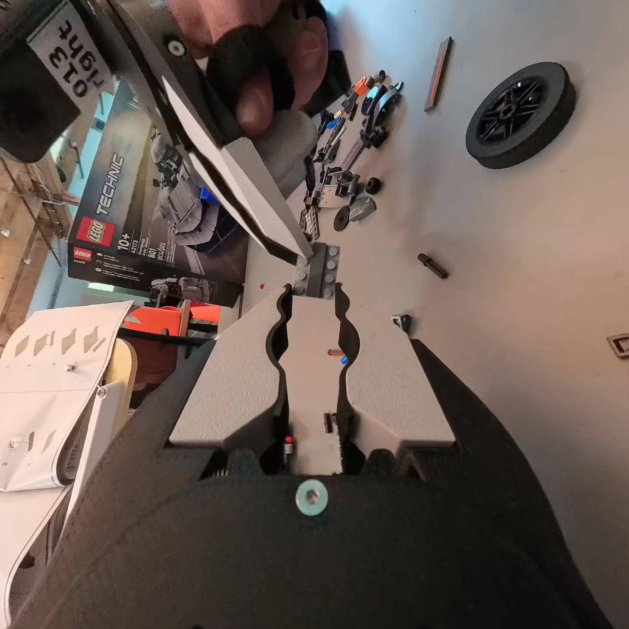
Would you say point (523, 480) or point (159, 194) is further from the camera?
point (159, 194)

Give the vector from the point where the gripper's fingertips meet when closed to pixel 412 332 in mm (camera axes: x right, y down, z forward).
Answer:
(64, 27, 21)

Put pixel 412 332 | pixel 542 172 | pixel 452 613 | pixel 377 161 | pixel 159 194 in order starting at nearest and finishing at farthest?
1. pixel 452 613
2. pixel 542 172
3. pixel 412 332
4. pixel 377 161
5. pixel 159 194

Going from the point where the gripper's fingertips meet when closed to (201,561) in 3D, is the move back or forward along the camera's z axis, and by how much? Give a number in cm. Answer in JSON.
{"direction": "back", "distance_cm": 11.0}

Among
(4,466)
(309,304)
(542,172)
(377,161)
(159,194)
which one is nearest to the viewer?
(542,172)

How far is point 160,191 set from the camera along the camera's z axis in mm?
465

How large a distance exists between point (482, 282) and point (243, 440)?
0.459 ft

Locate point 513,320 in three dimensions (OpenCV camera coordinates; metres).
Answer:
(0.095, 0.003, 0.126)

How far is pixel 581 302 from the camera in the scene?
0.11 metres

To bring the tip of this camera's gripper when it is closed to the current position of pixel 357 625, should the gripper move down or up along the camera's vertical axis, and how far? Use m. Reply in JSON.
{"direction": "down", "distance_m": 0.058}

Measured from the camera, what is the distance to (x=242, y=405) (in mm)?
71

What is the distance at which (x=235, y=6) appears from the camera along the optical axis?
0.382 feet

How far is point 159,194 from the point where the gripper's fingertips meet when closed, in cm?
45.7

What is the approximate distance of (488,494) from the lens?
0.05 metres

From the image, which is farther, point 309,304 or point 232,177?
point 309,304

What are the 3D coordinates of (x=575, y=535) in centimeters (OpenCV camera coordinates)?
(9.7, 8.2, 9.7)

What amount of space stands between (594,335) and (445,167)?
0.13m

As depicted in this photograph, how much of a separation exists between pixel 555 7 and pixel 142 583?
264 mm

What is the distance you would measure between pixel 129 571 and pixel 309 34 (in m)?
0.22

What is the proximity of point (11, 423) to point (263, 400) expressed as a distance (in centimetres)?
48.0

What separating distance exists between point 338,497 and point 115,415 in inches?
15.32

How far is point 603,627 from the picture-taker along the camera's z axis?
0.04 metres

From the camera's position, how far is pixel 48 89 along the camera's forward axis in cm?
13.5

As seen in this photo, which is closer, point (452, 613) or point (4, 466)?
point (452, 613)

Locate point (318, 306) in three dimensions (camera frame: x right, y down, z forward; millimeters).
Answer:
(4, -9, 275)

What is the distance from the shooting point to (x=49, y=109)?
0.459ft

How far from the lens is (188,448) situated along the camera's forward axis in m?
0.06
